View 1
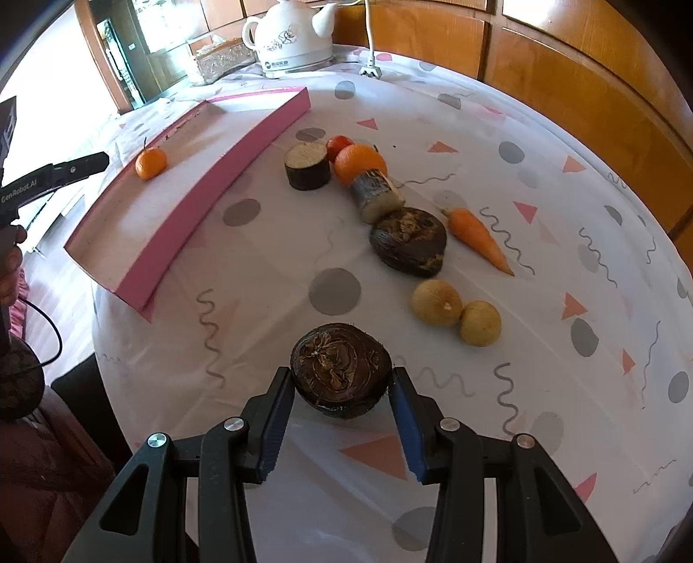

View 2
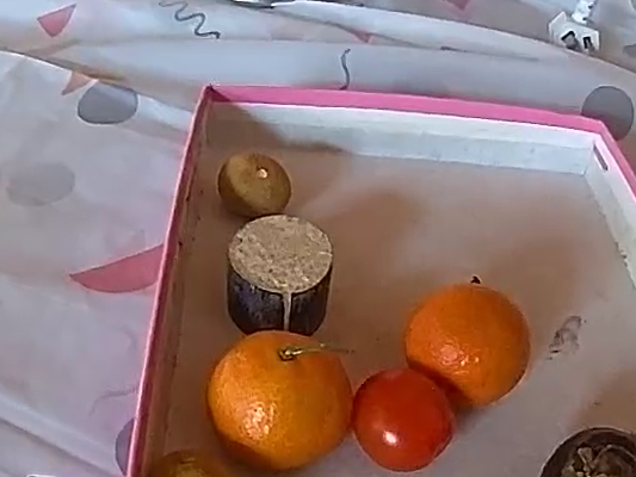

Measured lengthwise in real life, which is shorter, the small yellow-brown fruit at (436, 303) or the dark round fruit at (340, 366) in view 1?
small yellow-brown fruit

